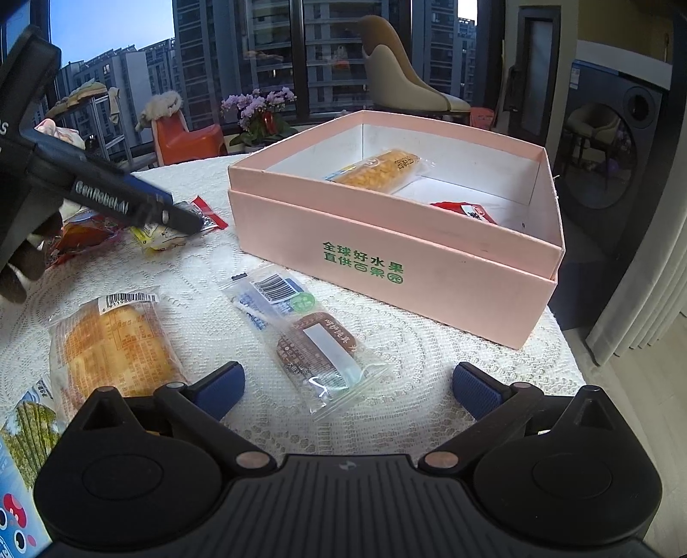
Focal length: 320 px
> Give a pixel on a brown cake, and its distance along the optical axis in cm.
x=313, y=350, 15.6 centimetres
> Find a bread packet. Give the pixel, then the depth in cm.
x=114, y=339, 12.9 centimetres
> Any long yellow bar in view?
Yes
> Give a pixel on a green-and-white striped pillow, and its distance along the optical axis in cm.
This photo doesn't show any green-and-white striped pillow.
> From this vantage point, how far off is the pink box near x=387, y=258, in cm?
About 15.3 centimetres
